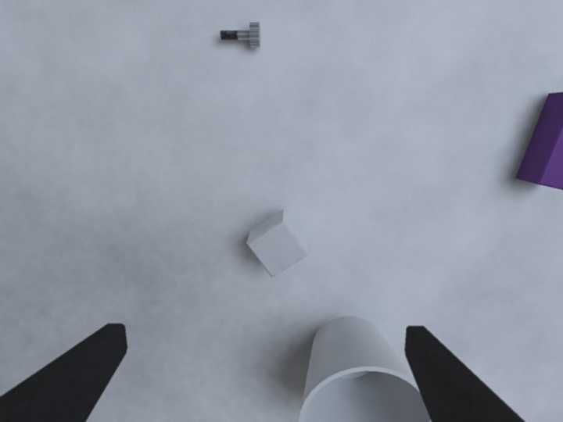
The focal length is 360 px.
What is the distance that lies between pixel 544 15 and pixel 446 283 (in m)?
0.19

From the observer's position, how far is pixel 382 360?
218 millimetres

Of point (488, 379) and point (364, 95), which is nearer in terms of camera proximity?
point (364, 95)

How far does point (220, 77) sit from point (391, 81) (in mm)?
114

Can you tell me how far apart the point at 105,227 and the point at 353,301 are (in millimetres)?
199

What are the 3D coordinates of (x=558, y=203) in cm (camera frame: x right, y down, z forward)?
(19.9, -0.5, 25.7)

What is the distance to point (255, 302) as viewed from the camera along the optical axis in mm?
284

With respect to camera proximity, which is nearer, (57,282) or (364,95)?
(364,95)

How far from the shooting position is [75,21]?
0.773 feet

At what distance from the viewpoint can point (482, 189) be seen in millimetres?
256

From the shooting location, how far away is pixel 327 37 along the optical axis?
234mm

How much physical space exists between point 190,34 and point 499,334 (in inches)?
12.61

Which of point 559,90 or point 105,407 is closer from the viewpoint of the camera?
point 559,90

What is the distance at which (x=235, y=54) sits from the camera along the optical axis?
9.37 inches

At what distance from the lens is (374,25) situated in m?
0.23

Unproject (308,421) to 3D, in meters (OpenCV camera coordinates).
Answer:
(0.018, 0.137, 0.234)

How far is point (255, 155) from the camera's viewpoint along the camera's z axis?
0.836 feet
